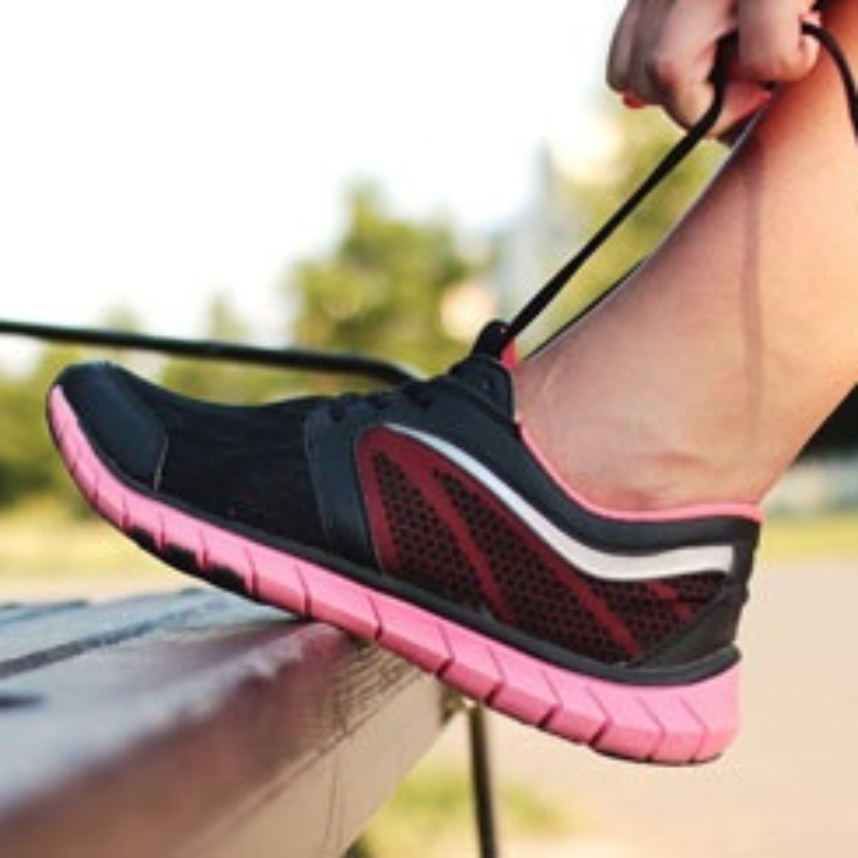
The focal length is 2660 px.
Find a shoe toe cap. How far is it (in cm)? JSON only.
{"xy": [117, 418], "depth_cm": 90.0}
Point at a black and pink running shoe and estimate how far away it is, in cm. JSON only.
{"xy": [450, 527], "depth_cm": 86.8}
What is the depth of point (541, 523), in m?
0.87
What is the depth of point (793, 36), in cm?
84.4
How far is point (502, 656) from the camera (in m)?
0.85
